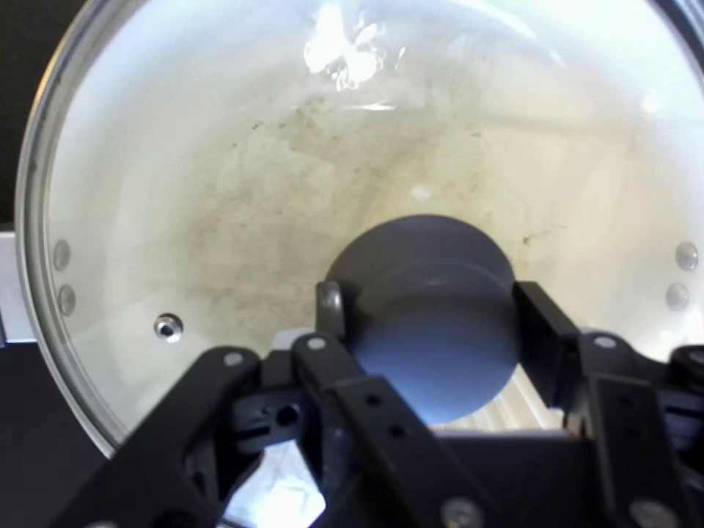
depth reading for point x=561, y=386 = 0.14 m.
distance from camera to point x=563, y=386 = 0.14 m.
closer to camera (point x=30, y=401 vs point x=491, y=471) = Point x=491, y=471.
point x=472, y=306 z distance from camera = 0.15 m.
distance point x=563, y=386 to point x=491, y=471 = 0.06 m.
